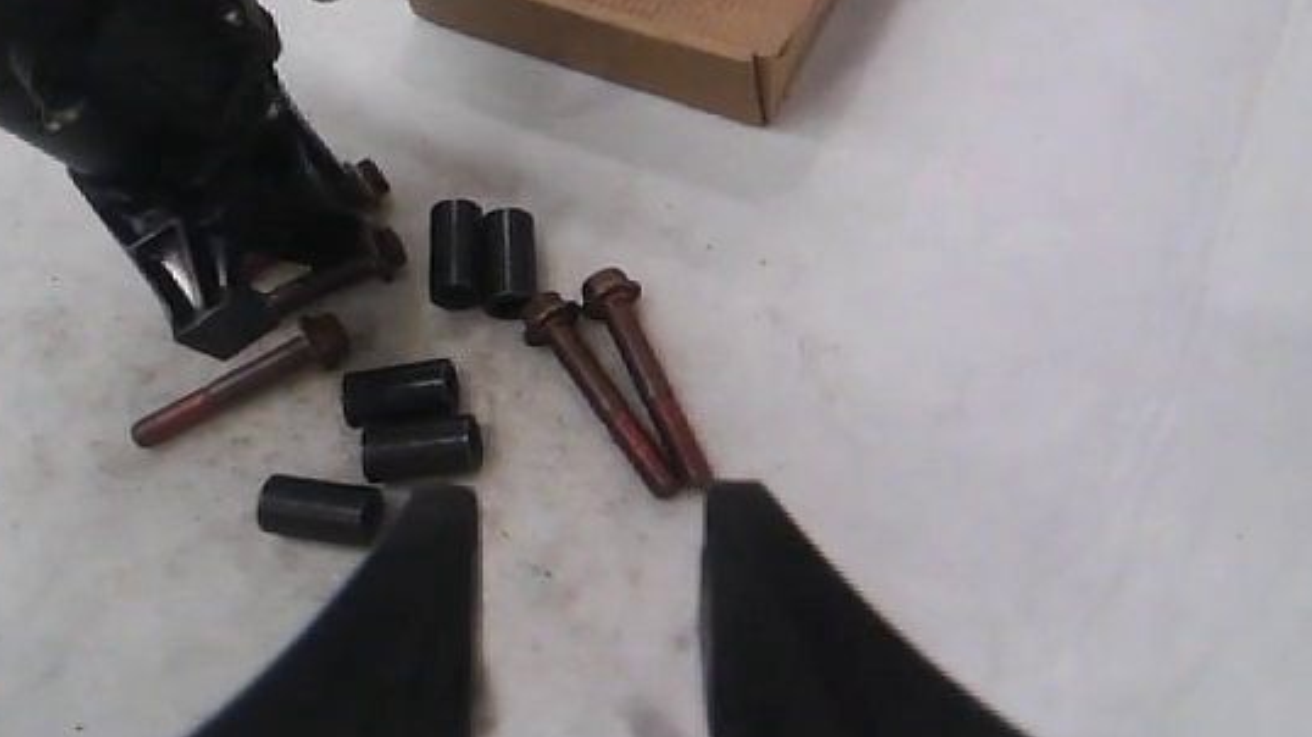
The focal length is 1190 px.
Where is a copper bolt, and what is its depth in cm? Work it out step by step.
Position in the image: (615, 291)
Edge pixels: (602, 272), (683, 479)
Apparent size = √((683 - 602)² + (479 - 272)²) = 222 px
Actual size ≈ 7.0 cm
Depth = focal length · actual size / apparent size = 1190 · 7.0 / 222 = 37.5 cm
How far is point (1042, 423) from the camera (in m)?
0.345
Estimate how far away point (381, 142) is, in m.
0.440
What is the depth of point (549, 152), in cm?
42.4
